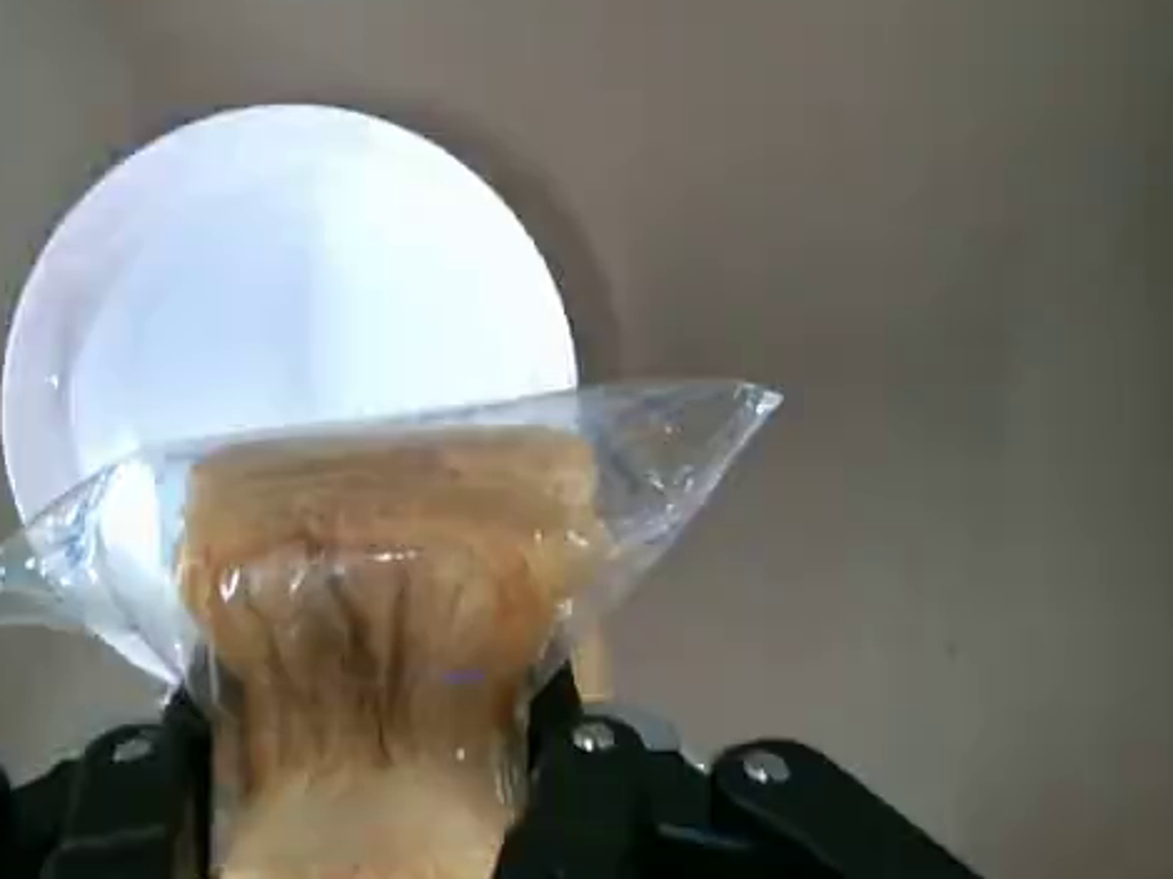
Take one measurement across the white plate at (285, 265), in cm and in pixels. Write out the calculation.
Physical size ≈ 17.2 cm
Edges: (9, 345), (518, 220)
Size in the image = √((518 − 9)² + (345 − 220)²) = 524 px
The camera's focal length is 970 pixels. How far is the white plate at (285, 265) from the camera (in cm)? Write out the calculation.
Depth = focal length × physical size ÷ size in the image = 970 × 17.2 ÷ 524 = 31.8 cm
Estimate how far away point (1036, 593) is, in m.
0.280
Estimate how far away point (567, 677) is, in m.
0.126
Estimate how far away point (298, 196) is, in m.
0.315
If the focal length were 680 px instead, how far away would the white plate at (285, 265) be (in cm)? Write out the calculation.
Depth = focal length × physical size ÷ size in the image = 680 × 17.2 ÷ 524 = 22.3 cm
